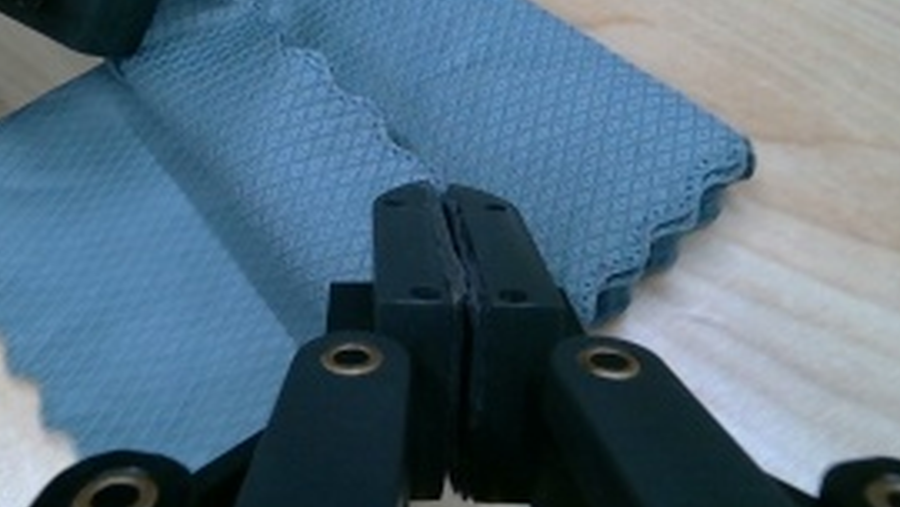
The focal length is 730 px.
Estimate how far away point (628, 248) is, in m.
0.10
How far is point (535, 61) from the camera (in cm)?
13.0
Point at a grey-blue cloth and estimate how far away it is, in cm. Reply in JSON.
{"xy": [148, 211], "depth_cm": 14.7}
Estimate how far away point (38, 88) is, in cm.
17.6
